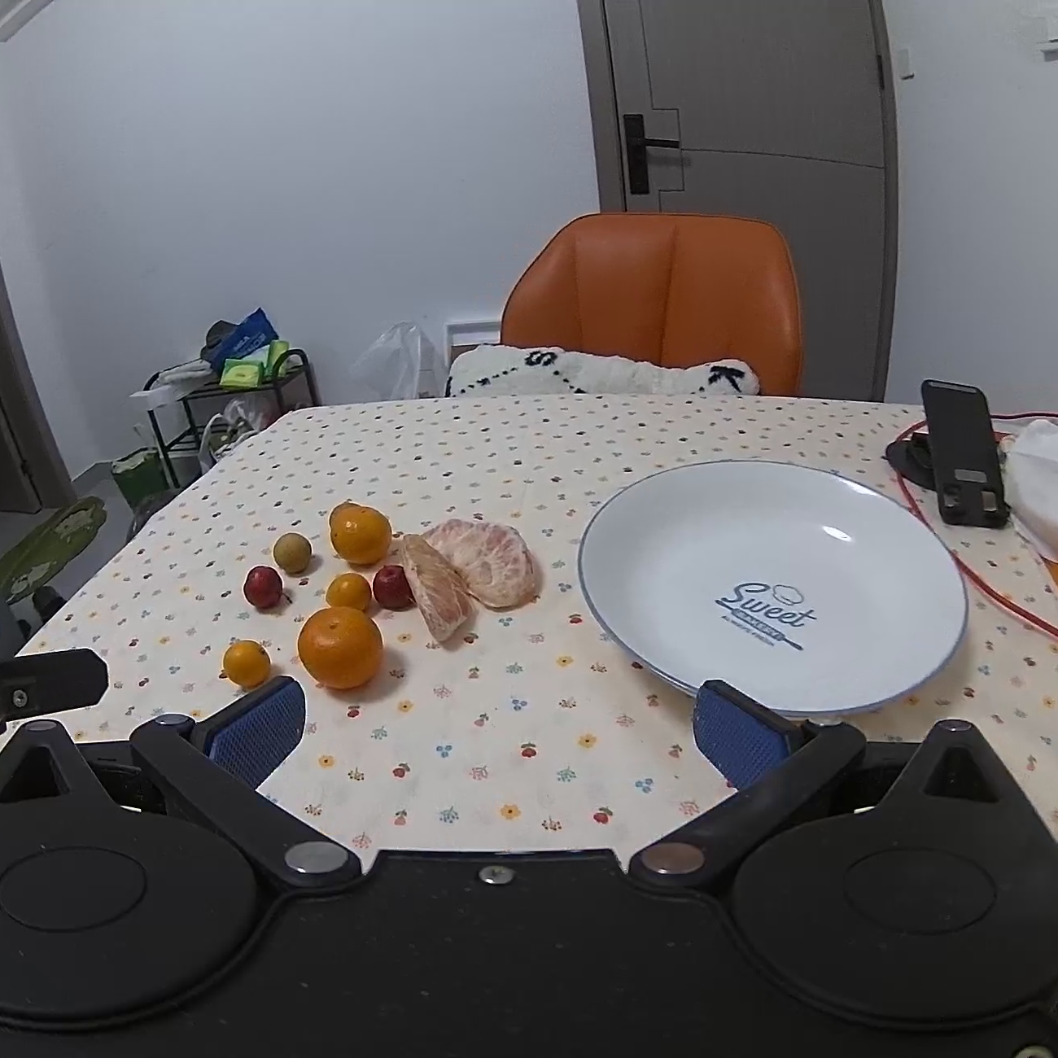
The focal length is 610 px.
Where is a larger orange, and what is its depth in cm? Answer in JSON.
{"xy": [340, 644], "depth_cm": 28.0}
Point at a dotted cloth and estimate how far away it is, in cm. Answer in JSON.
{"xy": [526, 732], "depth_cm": 26.3}
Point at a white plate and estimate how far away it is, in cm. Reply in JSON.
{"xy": [784, 582], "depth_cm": 31.5}
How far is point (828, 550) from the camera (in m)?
0.324
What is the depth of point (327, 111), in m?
1.480
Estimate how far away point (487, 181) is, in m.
1.546
